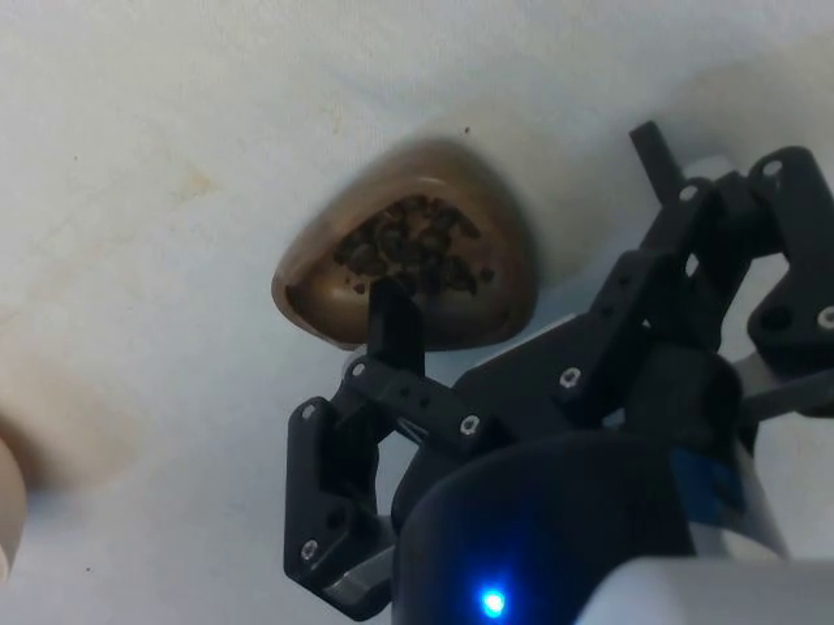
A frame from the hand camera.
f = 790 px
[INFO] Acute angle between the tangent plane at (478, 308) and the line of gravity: 60°
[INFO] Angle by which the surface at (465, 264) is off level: 1°
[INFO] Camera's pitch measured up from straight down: 42°
